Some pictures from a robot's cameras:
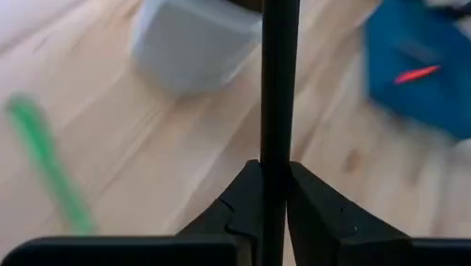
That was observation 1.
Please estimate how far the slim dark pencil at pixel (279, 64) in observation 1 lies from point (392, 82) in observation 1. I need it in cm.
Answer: Close to 38.6 cm.
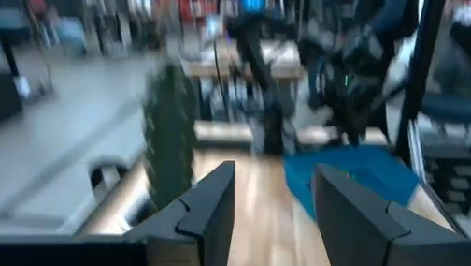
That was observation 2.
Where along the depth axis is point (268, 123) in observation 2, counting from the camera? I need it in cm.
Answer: That's 85.2 cm.
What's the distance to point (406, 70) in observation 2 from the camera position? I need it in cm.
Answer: Close to 73.8 cm.
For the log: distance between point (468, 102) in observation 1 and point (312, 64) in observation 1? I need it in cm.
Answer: approx 33.8 cm
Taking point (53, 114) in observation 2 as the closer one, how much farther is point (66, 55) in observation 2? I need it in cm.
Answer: Around 158.1 cm deeper.
